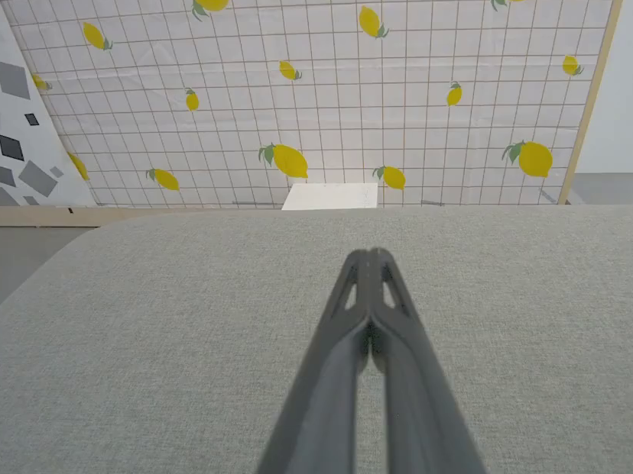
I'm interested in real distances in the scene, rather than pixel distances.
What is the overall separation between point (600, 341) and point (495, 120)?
70.2cm

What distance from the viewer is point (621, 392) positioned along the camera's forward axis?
212mm

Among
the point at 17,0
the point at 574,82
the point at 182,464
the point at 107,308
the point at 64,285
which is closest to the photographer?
the point at 182,464

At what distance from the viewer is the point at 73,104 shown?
965 mm

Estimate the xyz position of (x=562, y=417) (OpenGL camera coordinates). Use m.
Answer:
(0.146, -0.108, -0.207)

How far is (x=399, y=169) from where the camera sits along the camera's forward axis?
0.927 metres

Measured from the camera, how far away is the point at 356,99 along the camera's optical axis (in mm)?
847

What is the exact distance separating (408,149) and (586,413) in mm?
762

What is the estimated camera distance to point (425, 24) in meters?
0.737

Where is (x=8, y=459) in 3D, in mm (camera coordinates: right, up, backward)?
(-193, -139, -244)

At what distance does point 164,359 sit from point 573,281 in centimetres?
33.3

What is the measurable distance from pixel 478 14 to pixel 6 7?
39.61 inches

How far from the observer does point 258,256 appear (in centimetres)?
38.5

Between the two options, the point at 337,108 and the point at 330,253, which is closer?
the point at 330,253

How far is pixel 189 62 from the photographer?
858 mm

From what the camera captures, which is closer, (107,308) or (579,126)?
(107,308)

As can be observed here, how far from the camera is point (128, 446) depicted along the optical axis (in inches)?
9.42

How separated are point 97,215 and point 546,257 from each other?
1203 mm

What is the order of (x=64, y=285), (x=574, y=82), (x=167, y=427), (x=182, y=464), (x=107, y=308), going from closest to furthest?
(x=182, y=464) < (x=167, y=427) < (x=107, y=308) < (x=64, y=285) < (x=574, y=82)

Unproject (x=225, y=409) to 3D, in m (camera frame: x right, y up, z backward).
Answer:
(-0.059, -0.112, -0.249)

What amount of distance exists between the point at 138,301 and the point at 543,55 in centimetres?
85.4

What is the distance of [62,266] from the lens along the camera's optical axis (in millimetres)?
433
